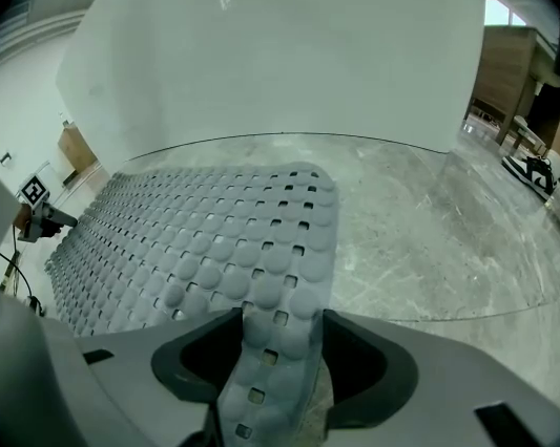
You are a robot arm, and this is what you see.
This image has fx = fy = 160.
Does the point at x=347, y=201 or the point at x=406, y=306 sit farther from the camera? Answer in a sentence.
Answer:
My answer is the point at x=347, y=201.
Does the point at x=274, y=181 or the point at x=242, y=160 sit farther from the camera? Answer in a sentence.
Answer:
My answer is the point at x=242, y=160.
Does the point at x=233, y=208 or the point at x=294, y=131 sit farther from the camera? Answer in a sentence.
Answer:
My answer is the point at x=294, y=131.
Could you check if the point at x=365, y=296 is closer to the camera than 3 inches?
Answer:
Nope.
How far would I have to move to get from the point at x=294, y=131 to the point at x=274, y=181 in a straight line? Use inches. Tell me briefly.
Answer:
Around 7.2 inches.
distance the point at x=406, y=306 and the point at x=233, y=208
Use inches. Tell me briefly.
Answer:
roughly 7.9 inches
